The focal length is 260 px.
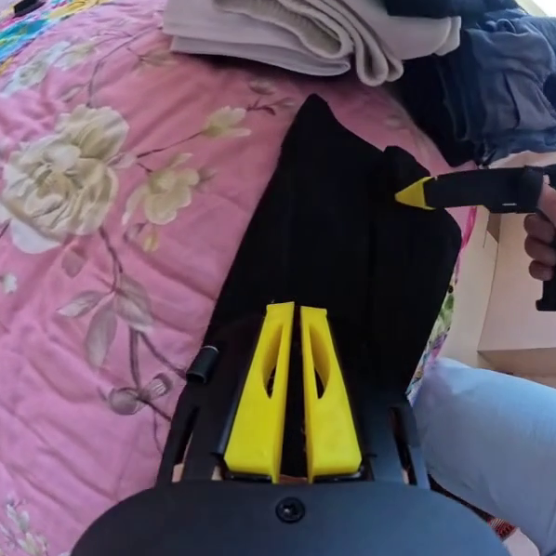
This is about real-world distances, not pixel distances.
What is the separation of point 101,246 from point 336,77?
0.44 meters

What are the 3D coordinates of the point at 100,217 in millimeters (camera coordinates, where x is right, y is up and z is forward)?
(-200, 72, 258)

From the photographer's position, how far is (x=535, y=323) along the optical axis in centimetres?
106.8

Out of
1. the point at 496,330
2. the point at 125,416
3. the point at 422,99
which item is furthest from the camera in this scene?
the point at 496,330

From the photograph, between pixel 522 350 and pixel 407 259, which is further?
pixel 522 350

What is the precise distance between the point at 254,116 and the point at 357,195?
17.5cm

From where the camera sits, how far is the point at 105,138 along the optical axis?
279 millimetres

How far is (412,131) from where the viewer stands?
0.40 metres

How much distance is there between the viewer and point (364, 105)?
0.38m

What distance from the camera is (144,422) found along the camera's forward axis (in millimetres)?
213

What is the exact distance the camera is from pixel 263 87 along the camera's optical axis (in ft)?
1.11

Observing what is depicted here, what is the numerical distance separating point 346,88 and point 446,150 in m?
0.22

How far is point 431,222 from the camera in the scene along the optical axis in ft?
1.11

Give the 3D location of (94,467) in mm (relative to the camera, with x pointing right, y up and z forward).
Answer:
(-195, -184, 186)

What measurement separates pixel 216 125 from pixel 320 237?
0.651ft

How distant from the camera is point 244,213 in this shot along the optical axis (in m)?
0.28

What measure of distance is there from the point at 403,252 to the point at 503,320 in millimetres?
1627

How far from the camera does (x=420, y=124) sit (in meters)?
0.41

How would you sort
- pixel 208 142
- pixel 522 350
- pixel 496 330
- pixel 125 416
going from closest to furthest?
pixel 125 416 < pixel 208 142 < pixel 522 350 < pixel 496 330

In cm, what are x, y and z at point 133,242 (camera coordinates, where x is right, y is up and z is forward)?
(-15.3, 4.0, 25.6)

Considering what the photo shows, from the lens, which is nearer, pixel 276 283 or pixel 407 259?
pixel 276 283

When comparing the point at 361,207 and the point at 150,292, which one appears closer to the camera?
the point at 150,292

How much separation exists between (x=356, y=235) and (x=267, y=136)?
0.17m
